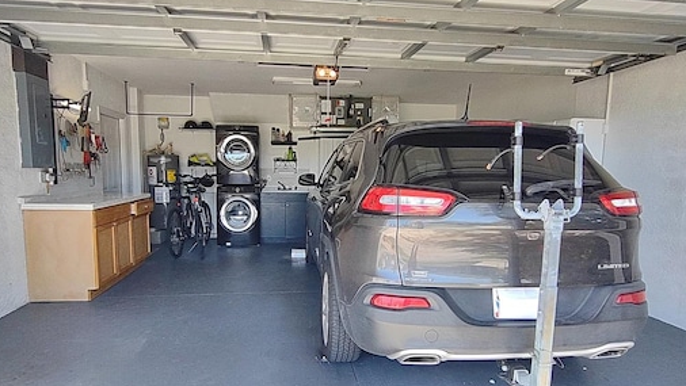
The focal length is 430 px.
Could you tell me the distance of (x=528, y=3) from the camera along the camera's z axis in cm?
304

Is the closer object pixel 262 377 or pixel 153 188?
pixel 262 377

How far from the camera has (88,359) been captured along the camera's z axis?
2.78 metres

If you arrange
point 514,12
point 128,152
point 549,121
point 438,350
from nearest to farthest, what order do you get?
point 438,350, point 514,12, point 549,121, point 128,152

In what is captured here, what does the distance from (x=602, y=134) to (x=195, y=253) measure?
17.6 feet

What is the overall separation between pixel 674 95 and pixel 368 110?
4.26 meters

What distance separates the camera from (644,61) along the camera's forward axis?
4135 mm

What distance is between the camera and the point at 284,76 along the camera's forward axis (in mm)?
5834

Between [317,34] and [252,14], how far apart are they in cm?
51

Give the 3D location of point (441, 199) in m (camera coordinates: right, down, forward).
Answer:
(0.45, 0.03, 2.00)

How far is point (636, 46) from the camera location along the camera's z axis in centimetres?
371

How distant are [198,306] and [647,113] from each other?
4.47 metres

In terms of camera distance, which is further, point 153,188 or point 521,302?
point 153,188

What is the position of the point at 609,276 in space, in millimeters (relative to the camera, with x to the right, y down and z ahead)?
(1281, 407, 2120)

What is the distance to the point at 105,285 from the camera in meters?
4.31

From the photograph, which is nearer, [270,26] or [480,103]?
[270,26]

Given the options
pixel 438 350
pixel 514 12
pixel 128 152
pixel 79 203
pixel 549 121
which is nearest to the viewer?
pixel 438 350

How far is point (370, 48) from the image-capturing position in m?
4.16

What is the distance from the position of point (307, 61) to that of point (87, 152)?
9.82 ft

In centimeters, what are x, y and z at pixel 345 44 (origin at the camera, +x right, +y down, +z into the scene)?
(1, -131, 390)

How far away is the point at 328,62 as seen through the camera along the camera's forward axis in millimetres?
4430

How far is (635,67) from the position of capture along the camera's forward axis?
426 cm

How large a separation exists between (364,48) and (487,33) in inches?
44.2
